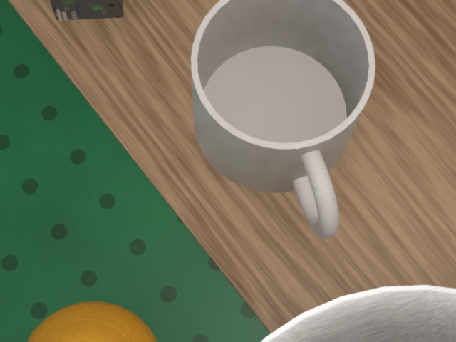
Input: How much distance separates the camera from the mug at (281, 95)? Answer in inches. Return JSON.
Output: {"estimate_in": 19.8}
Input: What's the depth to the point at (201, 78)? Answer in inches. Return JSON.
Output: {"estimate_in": 18.9}
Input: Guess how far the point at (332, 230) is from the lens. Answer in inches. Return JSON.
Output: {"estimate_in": 17.1}
